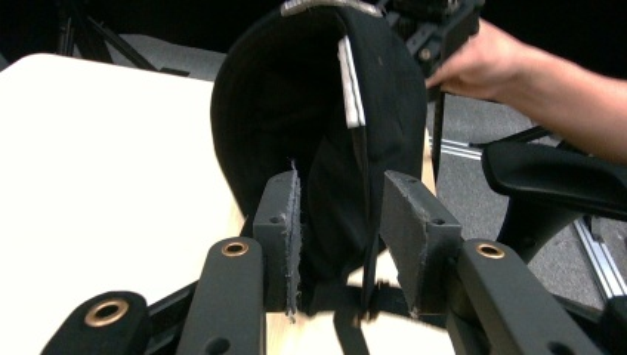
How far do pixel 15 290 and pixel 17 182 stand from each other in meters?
0.127

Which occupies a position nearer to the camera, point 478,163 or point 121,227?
point 121,227

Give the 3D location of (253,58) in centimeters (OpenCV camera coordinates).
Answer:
(-3.1, -6.2, 16.5)

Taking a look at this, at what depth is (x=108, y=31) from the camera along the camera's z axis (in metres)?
1.387

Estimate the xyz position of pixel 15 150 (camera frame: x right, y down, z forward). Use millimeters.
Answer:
(-336, -31, 359)

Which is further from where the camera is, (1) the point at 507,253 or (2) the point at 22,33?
(2) the point at 22,33

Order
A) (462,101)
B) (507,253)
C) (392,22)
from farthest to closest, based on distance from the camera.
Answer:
(462,101) → (392,22) → (507,253)

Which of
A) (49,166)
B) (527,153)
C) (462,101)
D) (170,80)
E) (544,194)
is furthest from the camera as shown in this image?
(462,101)

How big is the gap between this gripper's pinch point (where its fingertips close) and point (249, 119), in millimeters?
102

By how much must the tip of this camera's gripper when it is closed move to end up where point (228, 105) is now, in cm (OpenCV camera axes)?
(-5.8, -4.8, 6.9)

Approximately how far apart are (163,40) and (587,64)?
6.955 ft

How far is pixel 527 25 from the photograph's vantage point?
1.345m

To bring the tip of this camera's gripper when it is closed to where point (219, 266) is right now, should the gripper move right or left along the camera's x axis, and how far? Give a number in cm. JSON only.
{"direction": "left", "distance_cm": 2.8}

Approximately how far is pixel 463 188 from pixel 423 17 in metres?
1.233

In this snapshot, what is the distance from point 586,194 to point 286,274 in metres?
0.455

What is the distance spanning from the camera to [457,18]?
0.733 feet

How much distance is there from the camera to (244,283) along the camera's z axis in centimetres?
6.0

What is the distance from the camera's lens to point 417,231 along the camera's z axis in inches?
3.09

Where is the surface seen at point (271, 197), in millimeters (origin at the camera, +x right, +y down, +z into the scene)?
(-12, 5, 88)

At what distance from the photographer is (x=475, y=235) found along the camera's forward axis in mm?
1185

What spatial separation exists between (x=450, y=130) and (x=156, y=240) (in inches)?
60.99

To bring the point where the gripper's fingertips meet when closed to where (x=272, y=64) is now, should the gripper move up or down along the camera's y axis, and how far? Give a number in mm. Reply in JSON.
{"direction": "up", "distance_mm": 68}

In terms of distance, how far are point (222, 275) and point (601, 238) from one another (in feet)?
5.352

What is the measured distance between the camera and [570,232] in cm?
123.3

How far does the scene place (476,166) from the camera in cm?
142.8

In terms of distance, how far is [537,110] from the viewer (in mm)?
325

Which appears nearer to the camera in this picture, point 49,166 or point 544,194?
point 49,166
